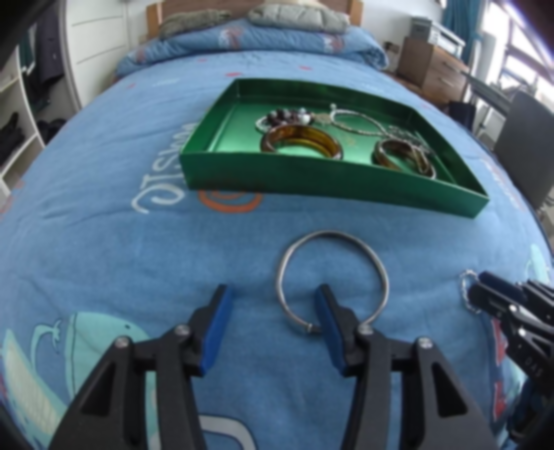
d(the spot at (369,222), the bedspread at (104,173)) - 269 mm
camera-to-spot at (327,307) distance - 94 mm
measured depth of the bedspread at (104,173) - 175 mm
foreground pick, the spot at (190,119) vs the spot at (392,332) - the spot at (392,332)
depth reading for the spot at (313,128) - 192 mm
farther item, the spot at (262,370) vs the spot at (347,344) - the spot at (262,370)
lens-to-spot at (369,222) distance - 146 mm
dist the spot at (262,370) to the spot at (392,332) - 78 mm
